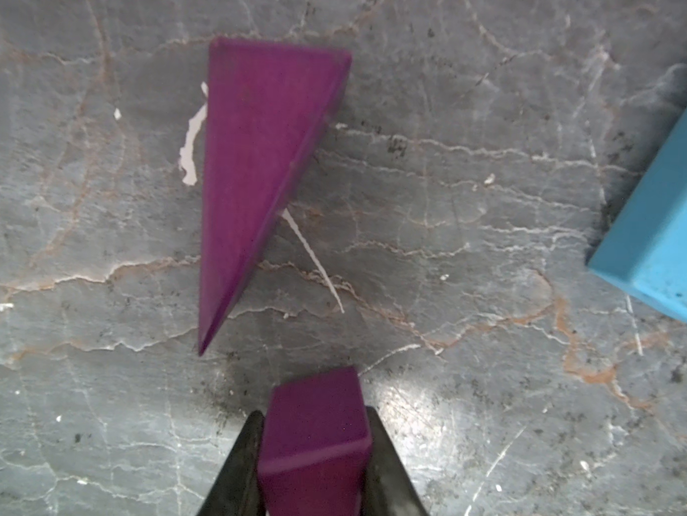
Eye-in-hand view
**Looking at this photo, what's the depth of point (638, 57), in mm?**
I'd estimate 90 millimetres.

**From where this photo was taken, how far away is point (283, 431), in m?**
Approximately 0.080 metres.

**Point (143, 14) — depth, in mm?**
Roughly 78 millimetres.

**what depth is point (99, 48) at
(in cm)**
That's 7.8 centimetres.

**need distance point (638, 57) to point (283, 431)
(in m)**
About 0.125 metres apart.

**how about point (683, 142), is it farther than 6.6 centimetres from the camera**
Yes.

